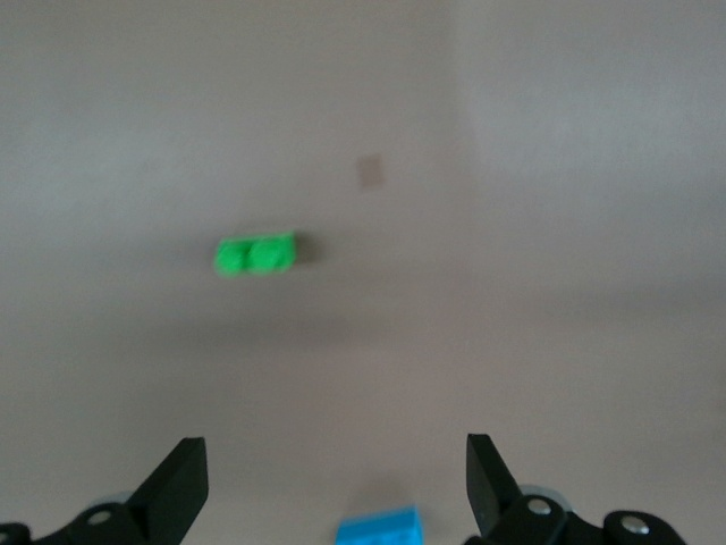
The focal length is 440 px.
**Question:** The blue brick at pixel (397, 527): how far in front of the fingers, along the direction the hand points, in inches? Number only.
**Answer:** 11.6

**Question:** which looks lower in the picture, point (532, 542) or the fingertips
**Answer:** point (532, 542)

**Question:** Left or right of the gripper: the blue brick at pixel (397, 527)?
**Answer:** right

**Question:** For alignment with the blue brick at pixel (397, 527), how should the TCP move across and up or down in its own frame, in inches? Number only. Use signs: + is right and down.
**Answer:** (1.7, 9.4)

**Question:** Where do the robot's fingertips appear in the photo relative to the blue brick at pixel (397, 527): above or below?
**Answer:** above

